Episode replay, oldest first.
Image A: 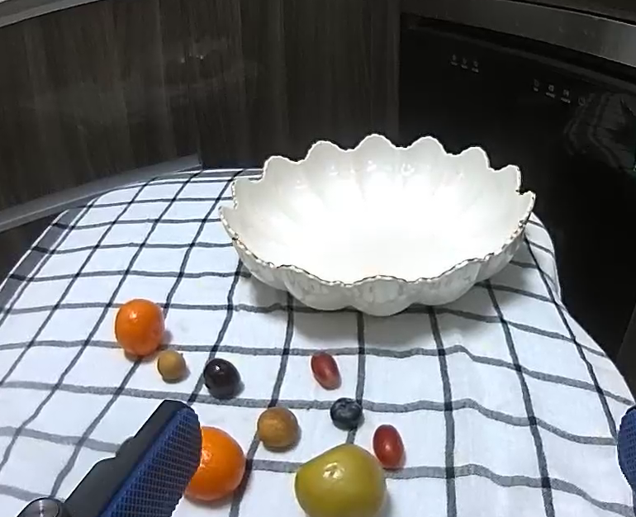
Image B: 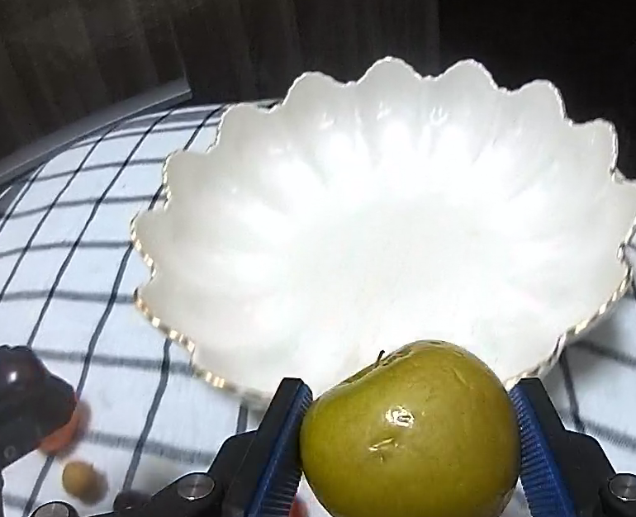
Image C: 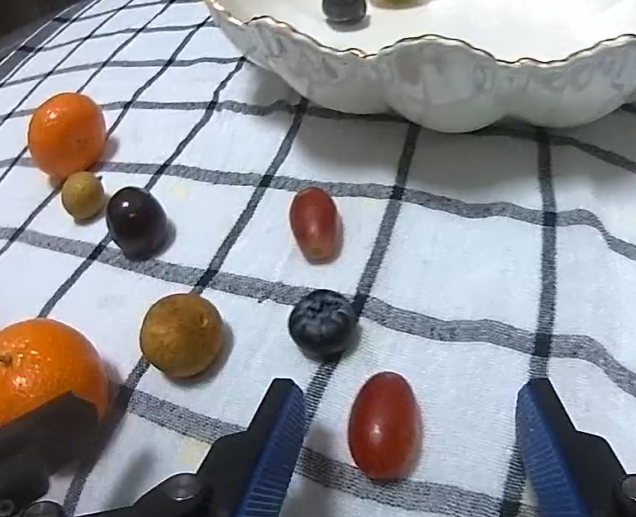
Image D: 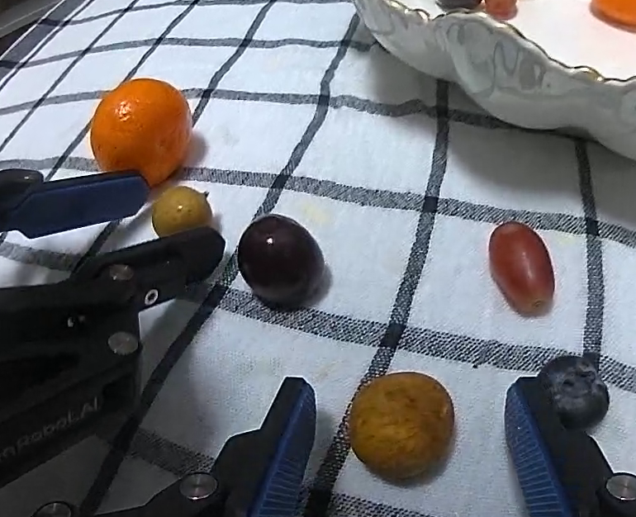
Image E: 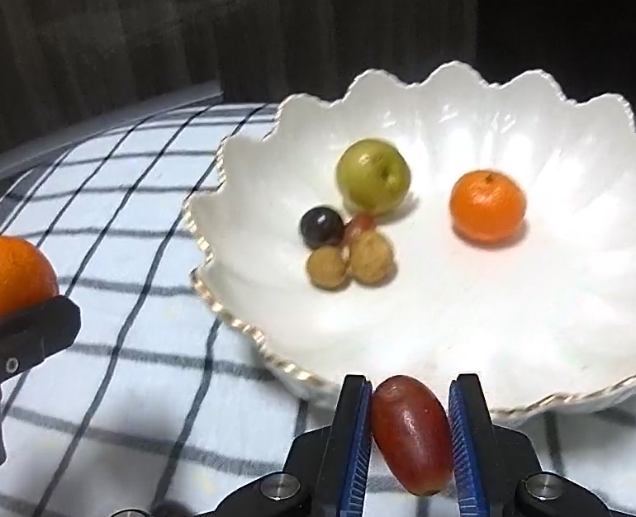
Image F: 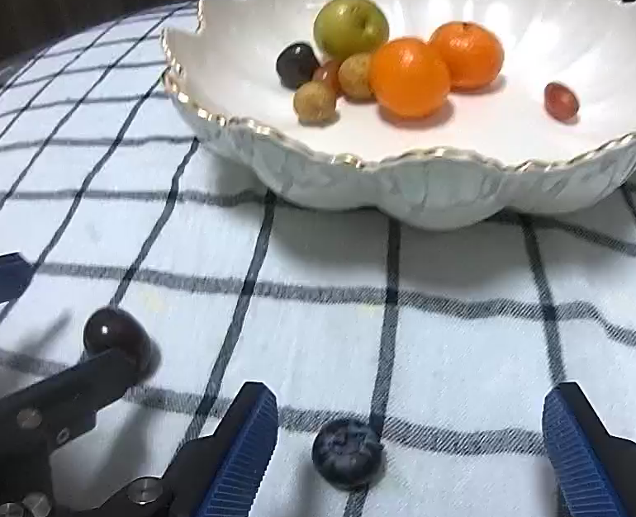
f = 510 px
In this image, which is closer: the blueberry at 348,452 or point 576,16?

blueberry at 348,452

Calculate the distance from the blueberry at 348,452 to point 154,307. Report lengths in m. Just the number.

0.108

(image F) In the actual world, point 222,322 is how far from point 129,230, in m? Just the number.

0.083

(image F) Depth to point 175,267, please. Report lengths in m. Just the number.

0.222

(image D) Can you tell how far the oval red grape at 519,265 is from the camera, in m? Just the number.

0.144

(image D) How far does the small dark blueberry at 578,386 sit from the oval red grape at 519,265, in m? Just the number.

0.043

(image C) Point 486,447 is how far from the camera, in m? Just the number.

0.127

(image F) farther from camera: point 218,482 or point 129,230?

point 129,230

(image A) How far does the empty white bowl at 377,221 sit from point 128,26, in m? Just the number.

0.556

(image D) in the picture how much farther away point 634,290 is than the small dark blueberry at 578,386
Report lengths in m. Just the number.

0.026

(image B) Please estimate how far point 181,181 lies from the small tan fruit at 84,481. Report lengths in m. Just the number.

0.195

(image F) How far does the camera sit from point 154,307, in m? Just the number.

0.207

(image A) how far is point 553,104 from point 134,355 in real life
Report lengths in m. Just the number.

0.591

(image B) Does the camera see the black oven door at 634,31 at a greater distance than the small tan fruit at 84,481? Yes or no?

yes

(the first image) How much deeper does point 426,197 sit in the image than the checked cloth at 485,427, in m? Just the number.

0.249

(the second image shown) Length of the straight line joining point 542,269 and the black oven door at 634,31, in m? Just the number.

0.307

